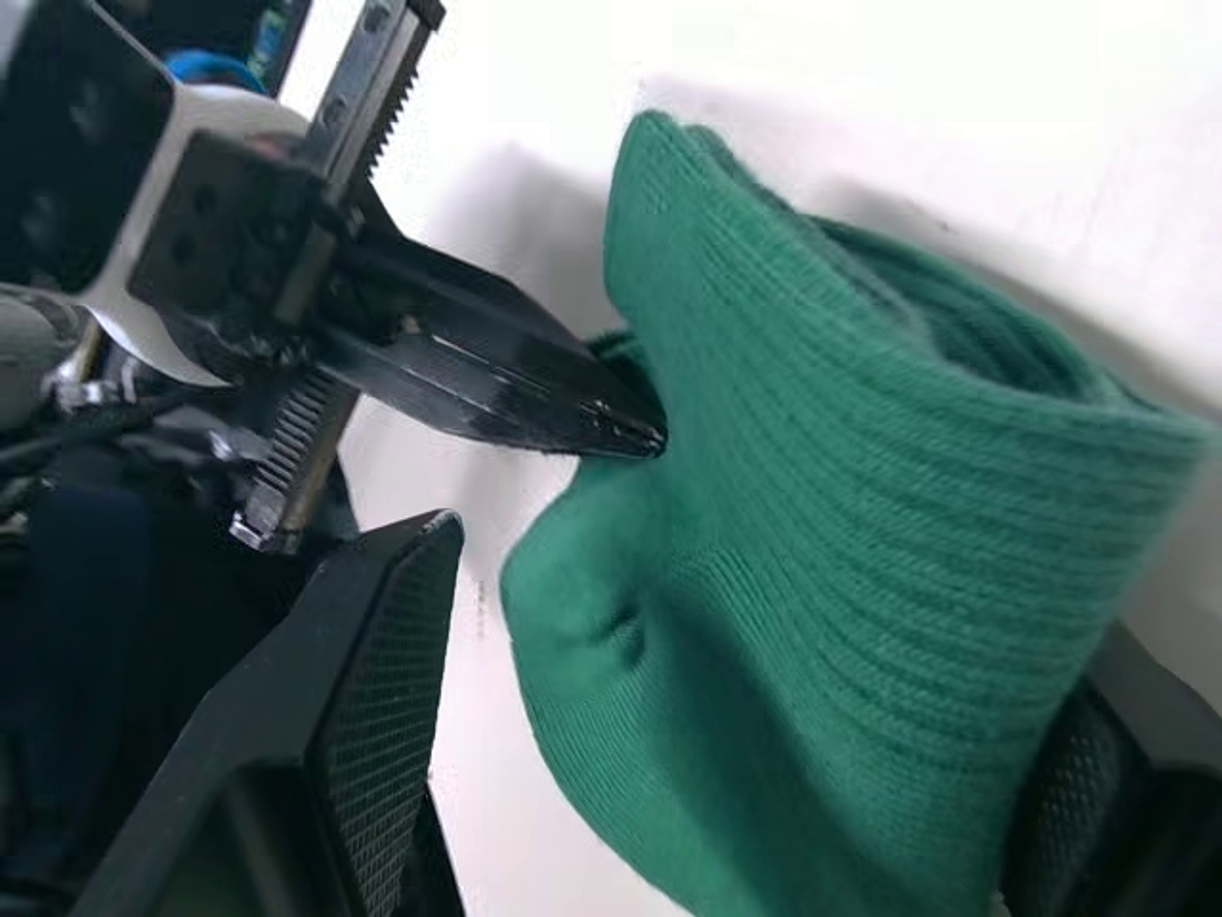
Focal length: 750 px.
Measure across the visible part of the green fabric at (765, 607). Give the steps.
Physical size ≈ 9.0 cm
Opposite edges: (639, 872), (933, 256)
Size in the image = √((933 − 639)² + (872 − 256)²) = 683 px
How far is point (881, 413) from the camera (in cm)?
6.0
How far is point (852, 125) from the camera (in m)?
0.135
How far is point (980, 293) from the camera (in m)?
0.092
